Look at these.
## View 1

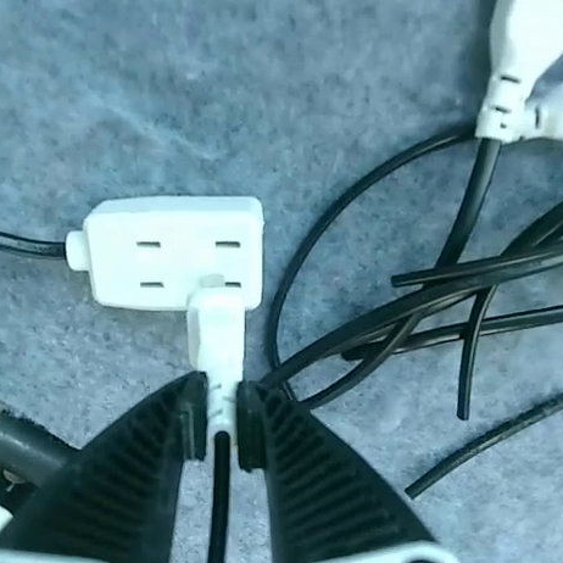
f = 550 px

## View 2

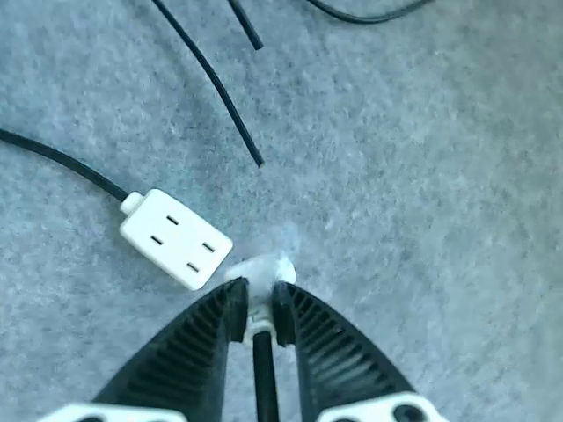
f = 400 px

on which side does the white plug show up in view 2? Left.
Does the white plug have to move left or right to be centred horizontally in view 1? Left.
